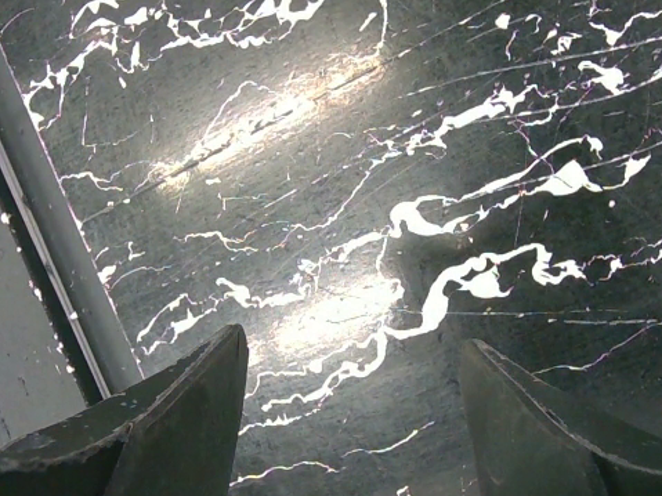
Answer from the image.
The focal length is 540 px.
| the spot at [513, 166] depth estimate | 25.6 centimeters |
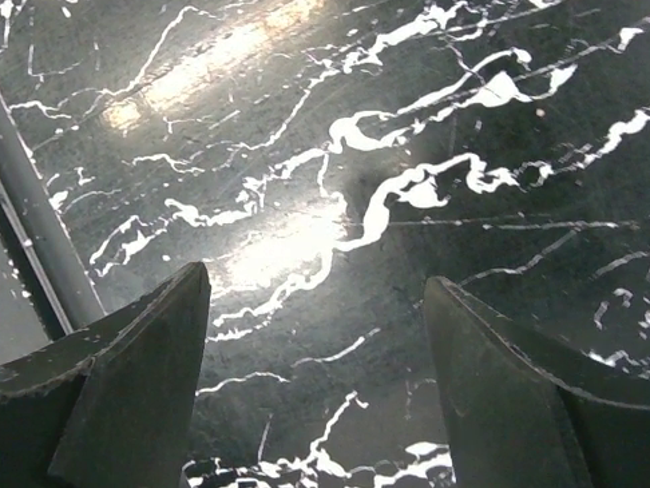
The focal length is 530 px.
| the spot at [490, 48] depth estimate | 25.1 centimeters |
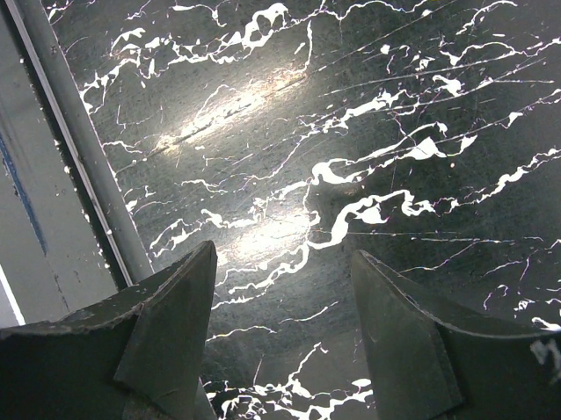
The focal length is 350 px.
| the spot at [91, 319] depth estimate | 7.4 centimeters |
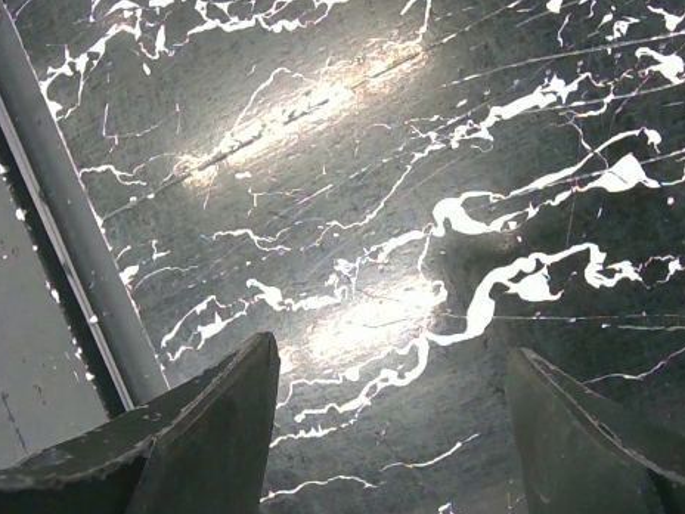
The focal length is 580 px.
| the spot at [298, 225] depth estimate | 29.2 centimeters |
